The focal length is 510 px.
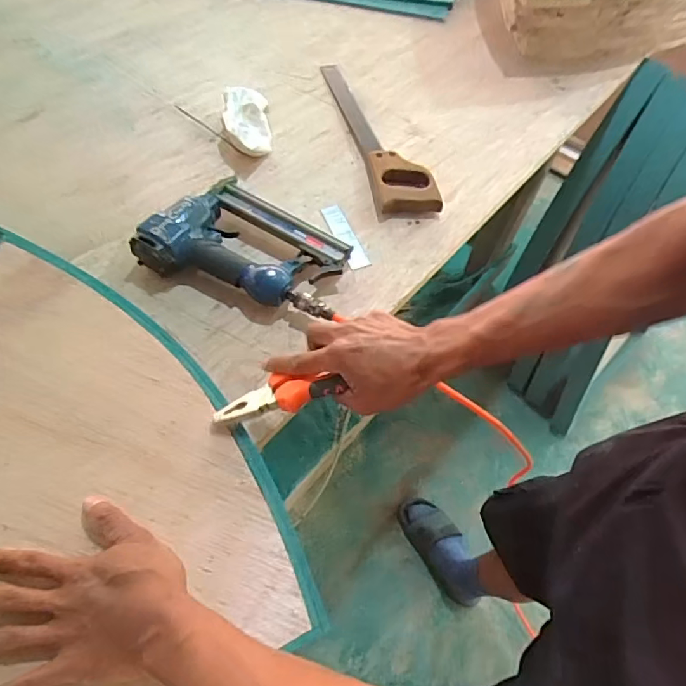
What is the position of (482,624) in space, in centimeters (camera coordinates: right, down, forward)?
(32.4, 65.3, 117.0)

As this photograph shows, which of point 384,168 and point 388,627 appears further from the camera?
point 388,627

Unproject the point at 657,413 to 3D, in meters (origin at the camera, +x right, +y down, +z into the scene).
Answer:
(0.926, 0.206, 1.489)

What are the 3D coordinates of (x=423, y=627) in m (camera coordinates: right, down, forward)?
(0.188, 0.660, 1.172)

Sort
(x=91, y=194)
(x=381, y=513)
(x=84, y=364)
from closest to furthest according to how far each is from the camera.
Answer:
(x=84, y=364)
(x=91, y=194)
(x=381, y=513)

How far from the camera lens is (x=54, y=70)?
2.783ft

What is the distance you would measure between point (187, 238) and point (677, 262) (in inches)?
19.61

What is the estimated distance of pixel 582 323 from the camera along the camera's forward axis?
391mm

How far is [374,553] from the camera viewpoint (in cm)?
122.4

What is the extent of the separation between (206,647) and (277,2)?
111.2 cm

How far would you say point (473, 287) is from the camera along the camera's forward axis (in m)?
1.528

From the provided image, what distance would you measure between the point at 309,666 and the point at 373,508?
1.035 meters

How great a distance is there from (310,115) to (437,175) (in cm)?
24.2

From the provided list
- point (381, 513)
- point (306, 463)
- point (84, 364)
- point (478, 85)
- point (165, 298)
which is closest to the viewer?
point (84, 364)

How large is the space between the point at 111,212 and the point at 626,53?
37.73 inches

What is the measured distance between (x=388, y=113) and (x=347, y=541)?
947 millimetres

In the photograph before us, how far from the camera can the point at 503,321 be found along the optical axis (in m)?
0.407

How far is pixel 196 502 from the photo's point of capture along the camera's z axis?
450 millimetres

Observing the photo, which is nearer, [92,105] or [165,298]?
[165,298]

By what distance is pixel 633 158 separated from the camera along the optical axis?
1003mm

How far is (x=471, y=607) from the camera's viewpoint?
1186 millimetres

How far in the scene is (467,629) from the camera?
116.8 cm

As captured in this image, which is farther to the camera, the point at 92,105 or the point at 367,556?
the point at 367,556
